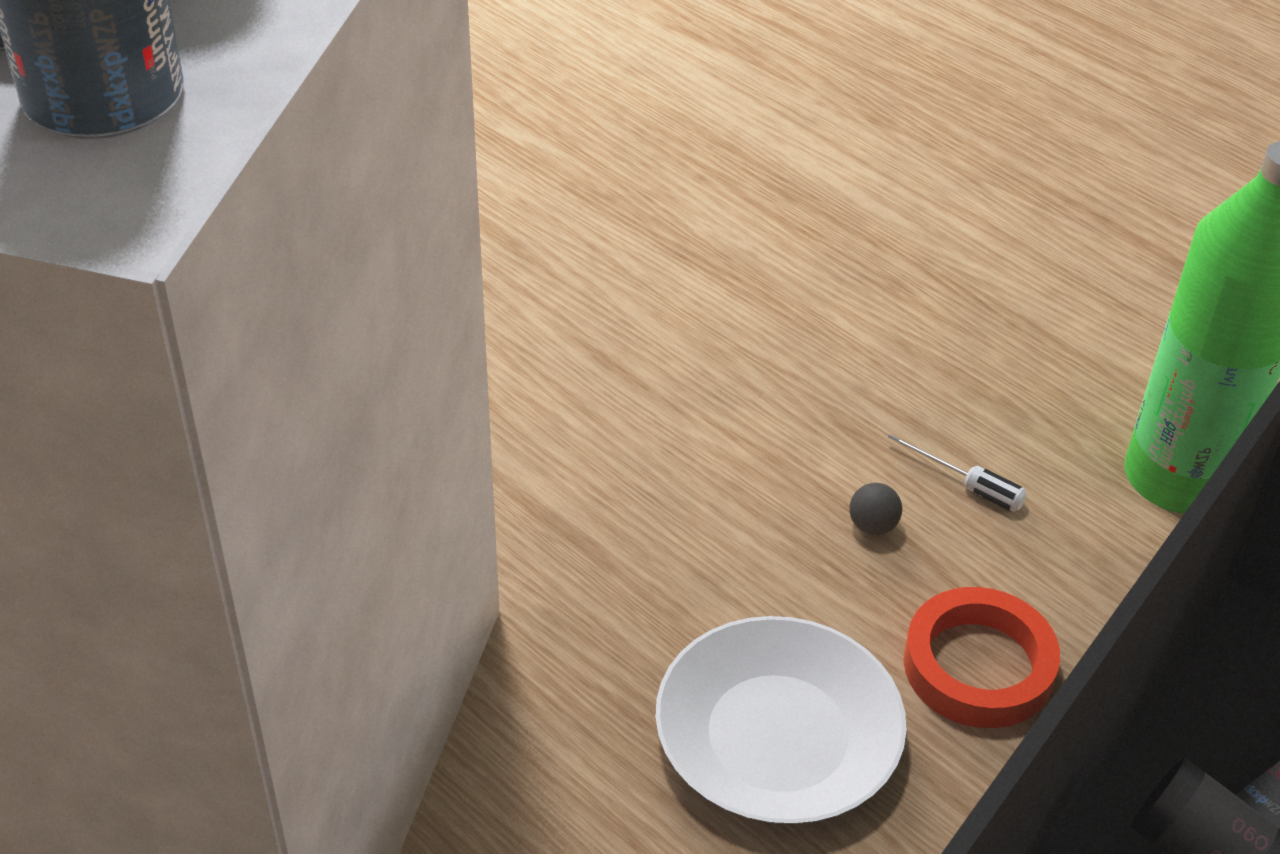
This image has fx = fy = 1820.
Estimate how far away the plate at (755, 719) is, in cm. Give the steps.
Physical span ≈ 16.9 cm
Endpoints: (656, 719), (905, 719)
Span in the image = 905 - 656 = 249 px
Distance from the camera = focal length * physical span / span in the image = 1820 * 16.9 / 249 = 123.5 cm
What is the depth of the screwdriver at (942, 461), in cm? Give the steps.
Physical span ≈ 12.0 cm
Endpoints: (888, 435), (1023, 502)
Span in the image = sqrt((1023 - 888)^2 + (502 - 435)^2) = 151 px
Distance from the camera = focal length * physical span / span in the image = 1820 * 12.0 / 151 = 144.6 cm
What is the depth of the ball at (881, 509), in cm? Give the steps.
Physical span ≈ 3.9 cm
Endpoints: (849, 509), (901, 509)
Span in the image = 901 - 849 = 52 px
Distance from the camera = focal length * physical span / span in the image = 1820 * 3.9 / 52 = 136.5 cm
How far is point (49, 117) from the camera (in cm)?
72.5
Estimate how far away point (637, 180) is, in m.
1.684
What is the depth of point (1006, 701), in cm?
125.0
